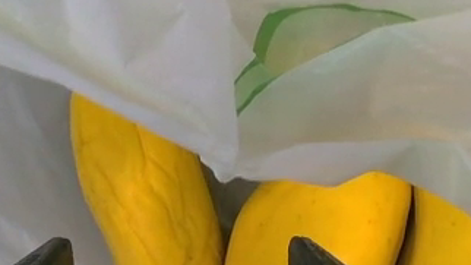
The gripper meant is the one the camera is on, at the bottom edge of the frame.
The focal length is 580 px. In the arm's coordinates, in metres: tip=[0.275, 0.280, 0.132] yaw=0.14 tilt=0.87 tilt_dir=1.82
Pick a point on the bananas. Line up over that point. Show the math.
Bananas: pixel (151, 214)
Spot straight below the gripper: (207, 223)
Gap right in the image ≈ -0.021 m
Gap up in the image ≈ 0.004 m
Image right, in the arm's axes = (cos(yaw), sin(yaw)) = (cos(0.14), sin(0.14)) = (0.990, 0.140)
Image up, in the arm's axes = (-sin(yaw), cos(yaw)) = (-0.140, 0.990)
Move = gap right × image right + gap up × image up = -0.021 × (0.990, 0.140) + 0.004 × (-0.140, 0.990) = (-0.021, 0.001) m
Target = tip + move = (0.275, 0.280) + (-0.021, 0.001) = (0.254, 0.281) m
Distance to move = √((-0.021)² + 0.001²) = 0.021 m
Lined up before the move (within 0.02 m)? 0.021 ≥ 0.02, so no
